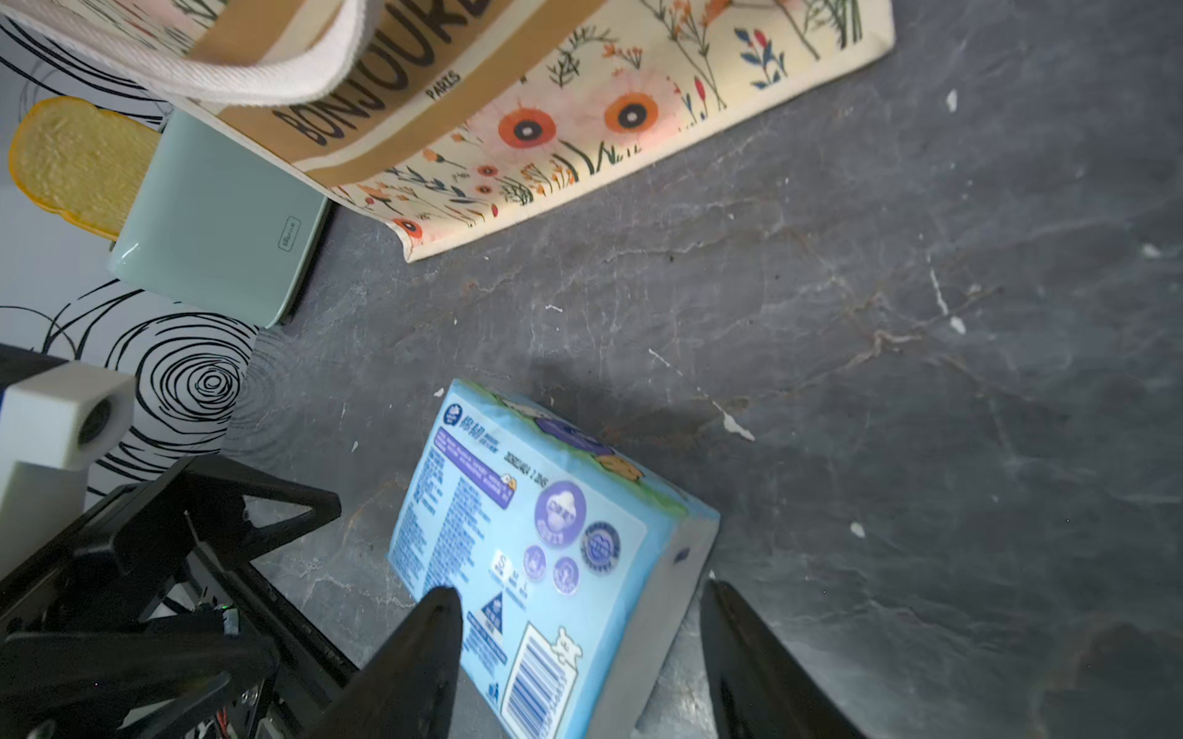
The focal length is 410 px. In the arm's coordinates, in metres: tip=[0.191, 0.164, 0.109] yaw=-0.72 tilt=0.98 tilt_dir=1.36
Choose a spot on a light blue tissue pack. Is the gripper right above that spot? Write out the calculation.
Light blue tissue pack: pixel (569, 545)
Where the gripper would land: (725, 573)
Error right in the image ≈ -0.035 m
Error up in the image ≈ 0.011 m
Image right, in the arm's axes = (cos(yaw), sin(yaw)) = (cos(-0.72), sin(-0.72)) = (0.752, -0.659)
Image up, in the arm's axes = (-sin(yaw), cos(yaw)) = (0.659, 0.752)
Move = error right · image right + error up · image up = -0.035 · (0.752, -0.659) + 0.011 · (0.659, 0.752) = (-0.019, 0.031) m
New position = tip + move = (0.191, 0.164) + (-0.019, 0.031) = (0.172, 0.195) m
Length of the move = √((-0.019)² + 0.031²) = 0.036 m
Lined up (within 0.02 m)? 0.036 ≥ 0.02, so no
